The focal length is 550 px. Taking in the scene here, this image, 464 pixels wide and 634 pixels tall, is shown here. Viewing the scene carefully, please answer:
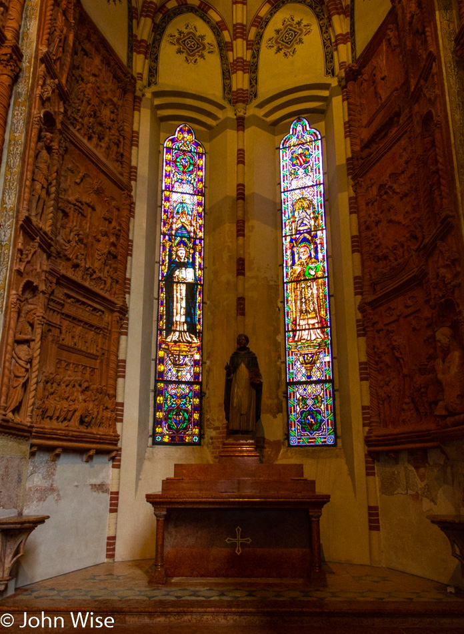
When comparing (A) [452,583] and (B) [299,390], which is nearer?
(A) [452,583]

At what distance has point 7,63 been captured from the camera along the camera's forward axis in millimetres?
7160

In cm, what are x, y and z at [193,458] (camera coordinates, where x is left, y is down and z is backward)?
(70, 254, -980)

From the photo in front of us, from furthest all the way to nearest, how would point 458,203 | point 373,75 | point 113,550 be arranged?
point 373,75
point 113,550
point 458,203

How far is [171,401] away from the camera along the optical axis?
1015 cm

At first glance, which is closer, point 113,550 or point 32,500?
point 32,500

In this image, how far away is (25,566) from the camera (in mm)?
6867

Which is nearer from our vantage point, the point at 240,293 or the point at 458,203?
the point at 458,203

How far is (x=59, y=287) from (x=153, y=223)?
3.21 metres

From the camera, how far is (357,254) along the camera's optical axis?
977 cm

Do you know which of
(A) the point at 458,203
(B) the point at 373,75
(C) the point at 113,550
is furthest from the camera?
(B) the point at 373,75

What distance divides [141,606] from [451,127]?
22.1ft

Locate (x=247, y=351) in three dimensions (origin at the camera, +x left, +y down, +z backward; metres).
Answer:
(-0.24, 0.53, -8.49)

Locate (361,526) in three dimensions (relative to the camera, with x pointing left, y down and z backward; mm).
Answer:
(-2036, 3282, -8562)

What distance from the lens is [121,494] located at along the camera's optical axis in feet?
29.1

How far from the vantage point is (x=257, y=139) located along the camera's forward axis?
11.6 m

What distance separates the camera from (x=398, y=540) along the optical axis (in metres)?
8.02

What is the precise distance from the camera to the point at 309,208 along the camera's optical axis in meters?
11.1

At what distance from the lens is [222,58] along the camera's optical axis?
39.9ft

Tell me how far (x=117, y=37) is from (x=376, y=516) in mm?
10010

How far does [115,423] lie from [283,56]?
8.55 meters

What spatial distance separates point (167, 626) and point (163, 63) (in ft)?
35.0

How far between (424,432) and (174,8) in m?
10.3
